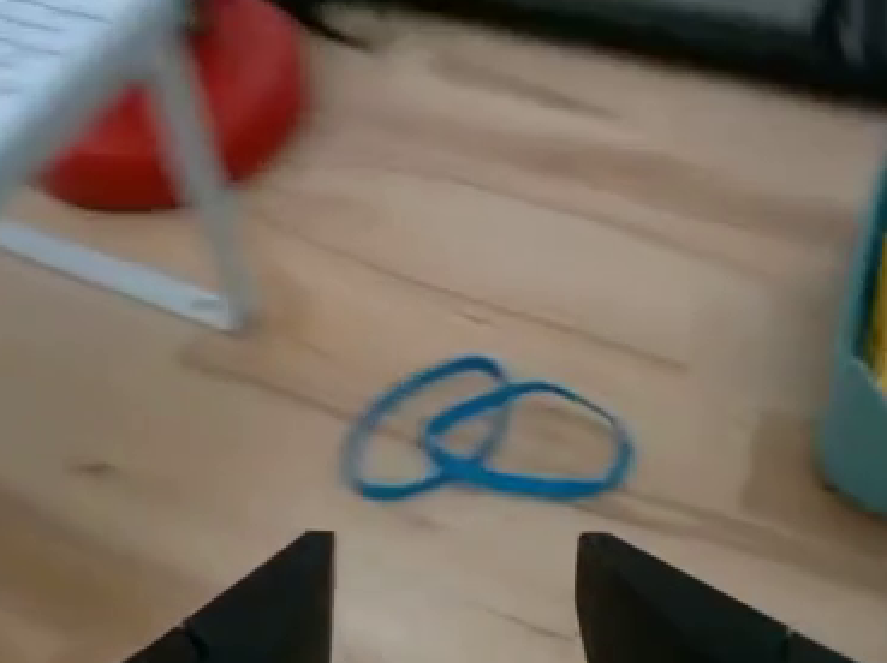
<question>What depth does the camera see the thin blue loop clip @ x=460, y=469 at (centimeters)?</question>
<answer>28.0</answer>
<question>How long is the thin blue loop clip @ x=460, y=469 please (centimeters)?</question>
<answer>9.9</answer>
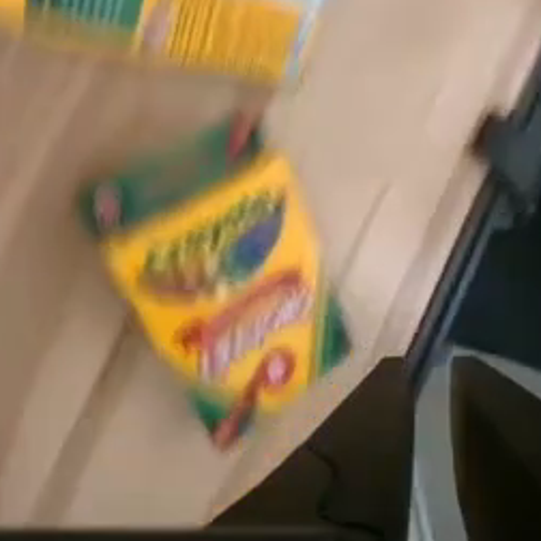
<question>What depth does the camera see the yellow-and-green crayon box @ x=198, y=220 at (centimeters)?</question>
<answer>24.1</answer>
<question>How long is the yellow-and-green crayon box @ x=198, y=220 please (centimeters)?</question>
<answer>11.2</answer>
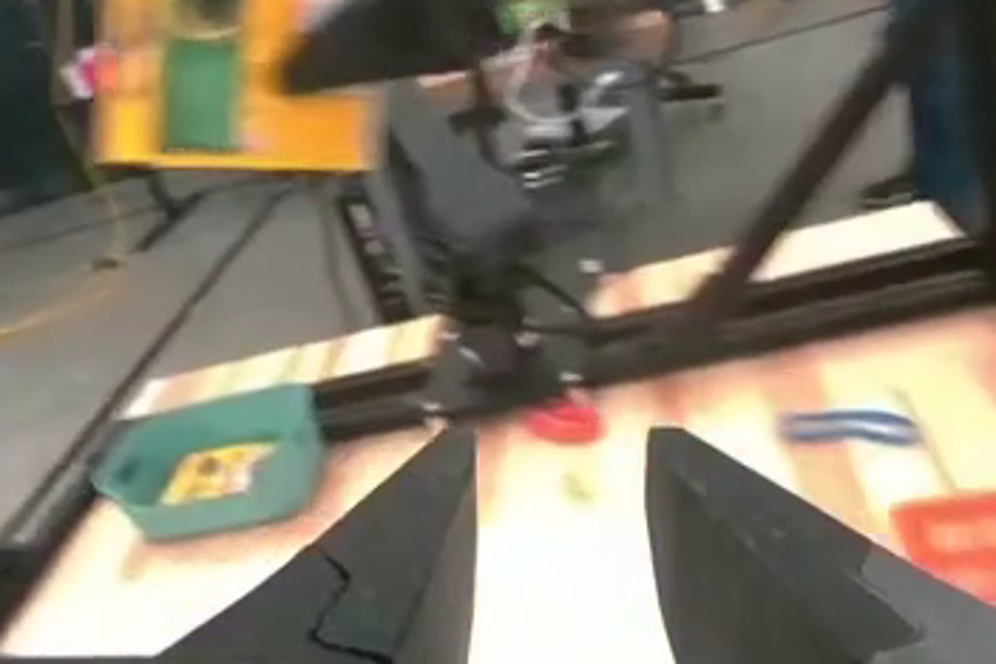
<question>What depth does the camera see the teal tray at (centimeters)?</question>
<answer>71.0</answer>
